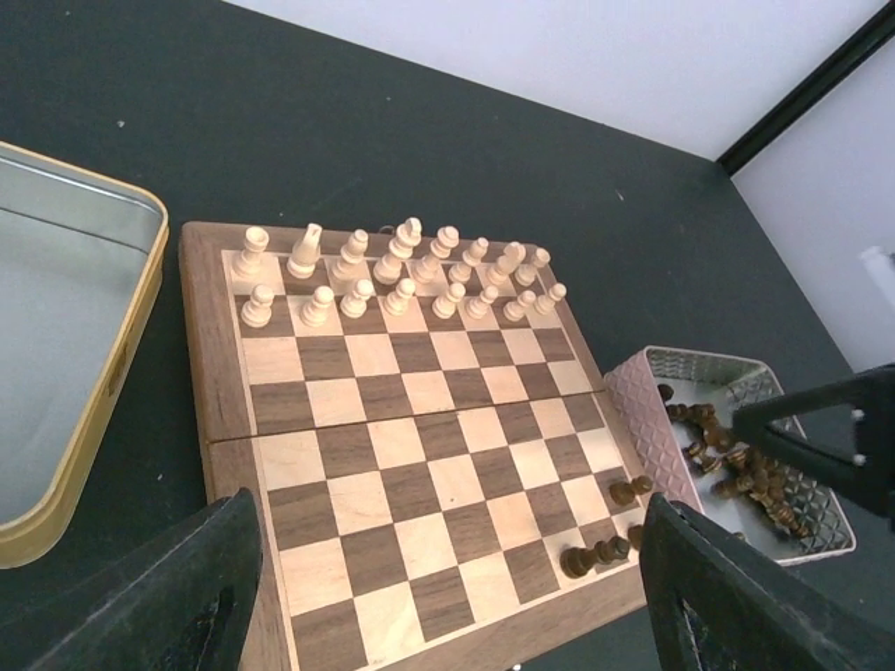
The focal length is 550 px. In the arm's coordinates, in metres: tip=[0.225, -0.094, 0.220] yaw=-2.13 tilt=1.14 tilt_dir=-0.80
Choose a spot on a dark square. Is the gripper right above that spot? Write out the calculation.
Dark square: at (439, 593)
Where the gripper would land: (239, 657)
Offset right in the picture ≈ 0.090 m
Offset up in the picture ≈ 0.033 m
Picture right, in the arm's axes = (cos(yaw), sin(yaw)) = (cos(-2.13), sin(-2.13)) = (-0.531, -0.848)
Picture up, in the arm's axes = (-sin(yaw), cos(yaw)) = (0.848, -0.531)
Move = offset right · picture right + offset up · picture up = 0.090 · (-0.531, -0.848) + 0.033 · (0.848, -0.531) = (-0.020, -0.094) m
Goal = tip + move = (0.225, -0.094) + (-0.020, -0.094) = (0.205, -0.188) m
Distance to move = √((-0.020)² + (-0.094)²) = 0.096 m
Lined up (within 0.02 m)? 0.096 ≥ 0.02, so no
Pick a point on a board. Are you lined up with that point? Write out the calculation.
Board: at (424, 457)
Where the gripper would land: (239, 657)
Offset right in the picture ≈ 0.078 m
Offset up in the picture ≈ 0.105 m
Picture right, in the arm's axes = (cos(yaw), sin(yaw)) = (cos(-2.13), sin(-2.13)) = (-0.531, -0.848)
Picture up, in the arm's axes = (-sin(yaw), cos(yaw)) = (0.848, -0.531)
Move = offset right · picture right + offset up · picture up = 0.078 · (-0.531, -0.848) + 0.105 · (0.848, -0.531) = (0.048, -0.122) m
Goal = tip + move = (0.225, -0.094) + (0.048, -0.122) = (0.273, -0.216) m
Distance to move = √(0.048² + (-0.122)²) = 0.131 m
Lined up (within 0.02 m)? 0.131 ≥ 0.02, so no
